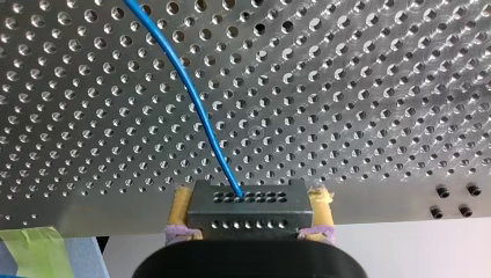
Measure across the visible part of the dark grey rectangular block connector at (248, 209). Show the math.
Physical span ≈ 3.8 cm
Endpoints: (189, 209), (310, 209)
Apparent span = 310 - 189 = 121 px
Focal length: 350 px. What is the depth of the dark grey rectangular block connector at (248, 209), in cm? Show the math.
Distance from the camera = focal length × physical span / apparent span = 350 × 3.8 / 121 = 11.0 cm
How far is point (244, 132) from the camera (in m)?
0.307
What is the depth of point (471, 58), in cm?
26.2
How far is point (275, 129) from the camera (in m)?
0.304
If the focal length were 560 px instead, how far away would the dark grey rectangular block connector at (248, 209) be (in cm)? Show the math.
Distance from the camera = focal length × physical span / apparent span = 560 × 3.8 / 121 = 17.6 cm
